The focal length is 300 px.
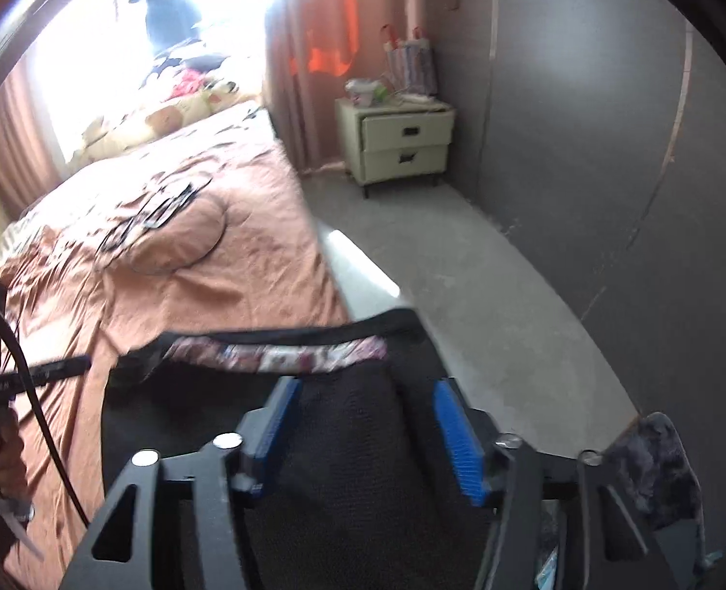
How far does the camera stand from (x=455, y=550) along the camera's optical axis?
0.503 ft

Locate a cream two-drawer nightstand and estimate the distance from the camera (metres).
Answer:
(401, 141), 1.323 metres

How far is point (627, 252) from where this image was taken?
2.374ft

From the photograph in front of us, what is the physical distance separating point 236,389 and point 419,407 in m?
0.160

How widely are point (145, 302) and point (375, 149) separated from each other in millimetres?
1200

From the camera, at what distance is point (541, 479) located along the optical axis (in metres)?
0.059

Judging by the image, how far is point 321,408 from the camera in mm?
243

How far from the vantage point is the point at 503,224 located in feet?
4.271

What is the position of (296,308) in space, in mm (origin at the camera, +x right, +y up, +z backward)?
(-89, -17, -406)

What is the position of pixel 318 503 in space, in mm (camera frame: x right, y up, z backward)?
(-34, -155, -188)

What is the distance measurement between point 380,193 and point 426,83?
705mm

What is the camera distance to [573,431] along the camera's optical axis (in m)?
0.669

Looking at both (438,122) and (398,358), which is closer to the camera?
(398,358)

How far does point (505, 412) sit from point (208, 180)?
39.15 inches

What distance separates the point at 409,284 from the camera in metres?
1.064

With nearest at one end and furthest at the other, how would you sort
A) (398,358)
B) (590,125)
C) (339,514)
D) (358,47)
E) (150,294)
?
(339,514) < (398,358) < (150,294) < (590,125) < (358,47)

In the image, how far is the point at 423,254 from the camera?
116.9 centimetres

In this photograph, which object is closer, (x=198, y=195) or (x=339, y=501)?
(x=339, y=501)
